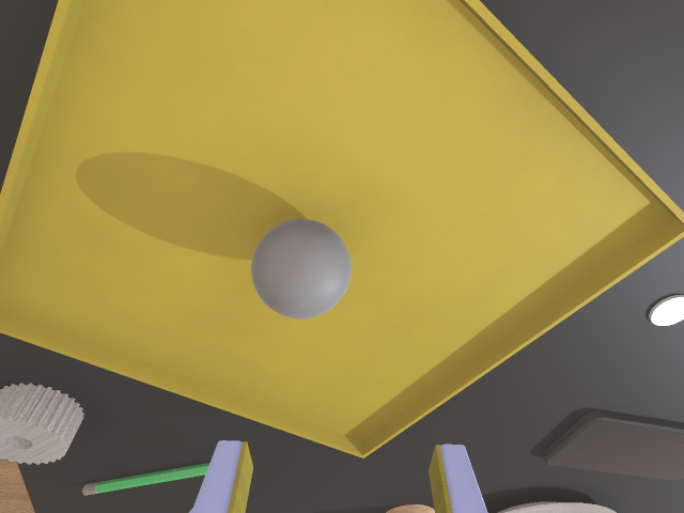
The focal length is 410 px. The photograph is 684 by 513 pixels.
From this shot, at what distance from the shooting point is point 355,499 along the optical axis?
0.370m

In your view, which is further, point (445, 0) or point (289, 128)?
point (289, 128)

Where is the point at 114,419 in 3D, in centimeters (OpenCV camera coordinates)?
(-15.4, 11.1, 28.1)

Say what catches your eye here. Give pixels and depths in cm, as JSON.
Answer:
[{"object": "pencil", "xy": [145, 479], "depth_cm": 32.1}, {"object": "ball", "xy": [300, 268], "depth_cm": 15.7}, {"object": "gear", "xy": [36, 423], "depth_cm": 24.1}, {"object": "coin", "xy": [668, 311], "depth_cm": 23.7}, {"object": "tray", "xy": [338, 143], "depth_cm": 16.8}]

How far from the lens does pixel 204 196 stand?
0.180m

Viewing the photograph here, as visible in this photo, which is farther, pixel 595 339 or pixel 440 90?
pixel 595 339

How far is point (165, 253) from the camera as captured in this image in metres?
0.197

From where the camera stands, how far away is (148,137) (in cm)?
16.3

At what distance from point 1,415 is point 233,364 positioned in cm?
13.3

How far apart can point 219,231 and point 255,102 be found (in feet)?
0.206

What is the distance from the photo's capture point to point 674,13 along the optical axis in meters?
0.147

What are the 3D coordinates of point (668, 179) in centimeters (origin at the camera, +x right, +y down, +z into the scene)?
(14.8, -3.5, 18.8)

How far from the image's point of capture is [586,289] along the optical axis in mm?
215

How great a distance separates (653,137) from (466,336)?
0.131 metres

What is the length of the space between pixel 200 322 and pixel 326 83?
5.59 inches

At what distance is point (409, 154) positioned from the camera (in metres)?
0.172

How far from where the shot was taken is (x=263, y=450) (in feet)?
1.028
